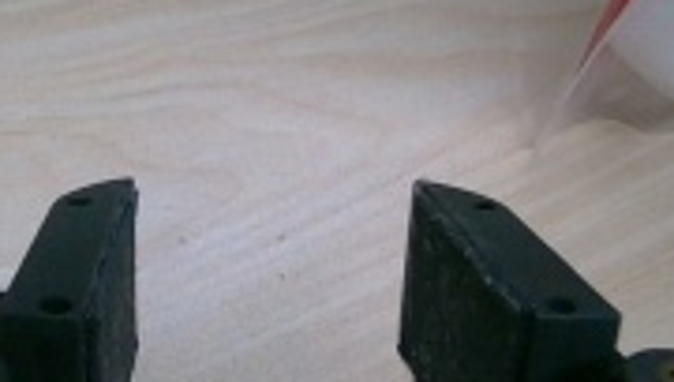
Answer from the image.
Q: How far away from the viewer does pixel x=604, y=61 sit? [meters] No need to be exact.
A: 0.19 meters.
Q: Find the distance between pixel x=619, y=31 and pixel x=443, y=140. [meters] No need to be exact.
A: 0.04 meters.
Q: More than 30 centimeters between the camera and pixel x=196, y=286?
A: No.
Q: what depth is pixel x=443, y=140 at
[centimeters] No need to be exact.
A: 19 centimeters.
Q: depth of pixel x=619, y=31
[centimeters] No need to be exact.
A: 18 centimeters.
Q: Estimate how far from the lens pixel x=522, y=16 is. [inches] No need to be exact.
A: 9 inches.
